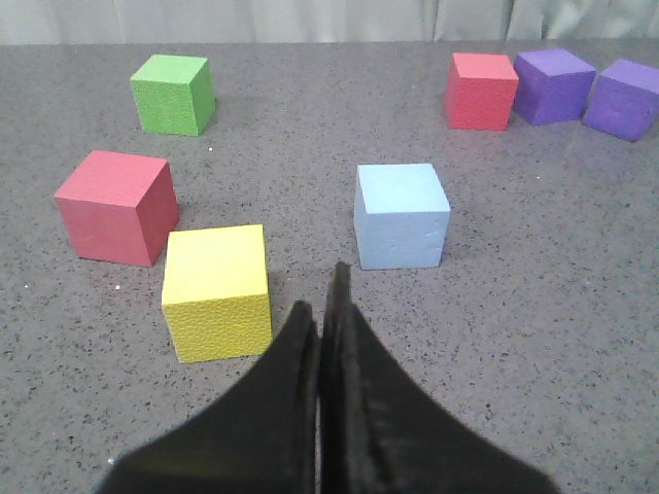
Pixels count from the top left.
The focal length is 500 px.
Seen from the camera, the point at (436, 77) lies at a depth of 64.9 centimetres.
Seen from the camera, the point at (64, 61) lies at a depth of 66.7 centimetres.
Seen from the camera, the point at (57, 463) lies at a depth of 27.7 centimetres.
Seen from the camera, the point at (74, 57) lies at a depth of 67.6 centimetres.
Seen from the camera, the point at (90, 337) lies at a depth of 34.0 centimetres.
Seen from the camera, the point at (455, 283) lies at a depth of 38.2 centimetres.
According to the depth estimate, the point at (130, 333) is 34.2 centimetres from the camera.
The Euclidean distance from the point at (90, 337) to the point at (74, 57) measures 48.3 centimetres.
